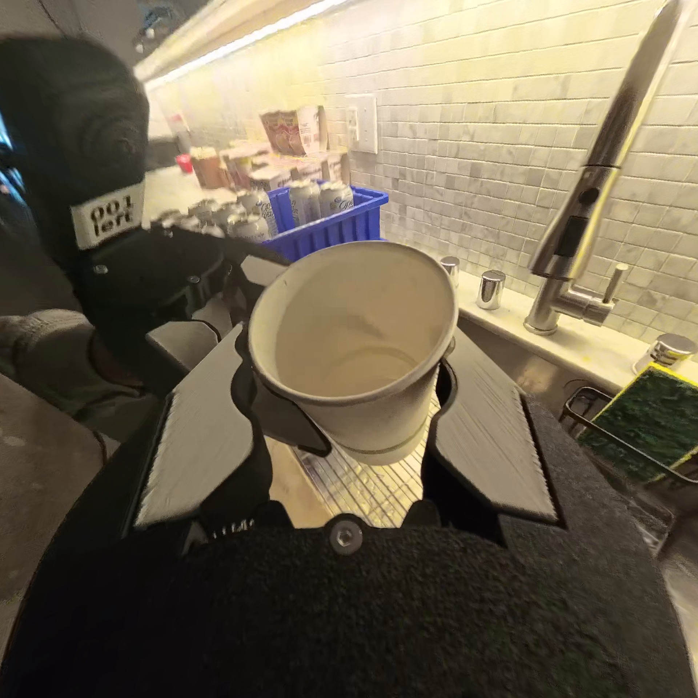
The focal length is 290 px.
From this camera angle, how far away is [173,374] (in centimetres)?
13.3

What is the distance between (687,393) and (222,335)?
0.522 metres

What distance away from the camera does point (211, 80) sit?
4.306 feet

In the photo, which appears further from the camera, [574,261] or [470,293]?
[470,293]

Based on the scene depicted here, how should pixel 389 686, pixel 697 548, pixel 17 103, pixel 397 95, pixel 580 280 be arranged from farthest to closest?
1. pixel 397 95
2. pixel 580 280
3. pixel 697 548
4. pixel 17 103
5. pixel 389 686

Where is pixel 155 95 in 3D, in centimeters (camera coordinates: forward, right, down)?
(221.9, -146.4, -192.4)

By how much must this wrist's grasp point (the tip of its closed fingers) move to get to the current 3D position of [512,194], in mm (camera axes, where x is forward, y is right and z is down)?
(374, 295, -264)

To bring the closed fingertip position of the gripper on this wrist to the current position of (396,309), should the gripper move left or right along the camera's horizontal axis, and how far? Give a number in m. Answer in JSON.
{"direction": "right", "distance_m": 0.025}

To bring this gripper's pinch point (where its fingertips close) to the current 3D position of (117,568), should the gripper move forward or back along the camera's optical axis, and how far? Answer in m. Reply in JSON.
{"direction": "back", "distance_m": 0.102}

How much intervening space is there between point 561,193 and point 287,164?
634mm

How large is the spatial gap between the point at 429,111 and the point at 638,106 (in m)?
0.484

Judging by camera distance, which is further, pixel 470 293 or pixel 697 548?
pixel 470 293

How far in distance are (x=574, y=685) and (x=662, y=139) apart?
56.8 cm

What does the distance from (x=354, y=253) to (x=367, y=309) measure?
0.031 m

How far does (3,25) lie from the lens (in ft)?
5.915

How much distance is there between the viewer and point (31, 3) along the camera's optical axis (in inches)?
71.09

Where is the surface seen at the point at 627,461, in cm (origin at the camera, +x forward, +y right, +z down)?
(40.7, 38.8, 15.6)

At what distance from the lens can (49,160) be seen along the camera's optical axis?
0.108 metres

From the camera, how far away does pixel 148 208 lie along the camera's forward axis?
1.466m

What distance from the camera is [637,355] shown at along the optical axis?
1.487ft

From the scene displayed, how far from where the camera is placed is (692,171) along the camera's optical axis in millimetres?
353

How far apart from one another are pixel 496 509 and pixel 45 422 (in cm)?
24.8

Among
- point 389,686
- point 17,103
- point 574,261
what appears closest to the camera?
point 389,686

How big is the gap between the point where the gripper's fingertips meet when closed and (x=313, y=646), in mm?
125

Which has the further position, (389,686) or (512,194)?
(512,194)

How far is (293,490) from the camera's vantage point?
0.360 m

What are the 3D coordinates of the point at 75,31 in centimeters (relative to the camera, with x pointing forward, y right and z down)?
(193.1, -180.7, -209.7)
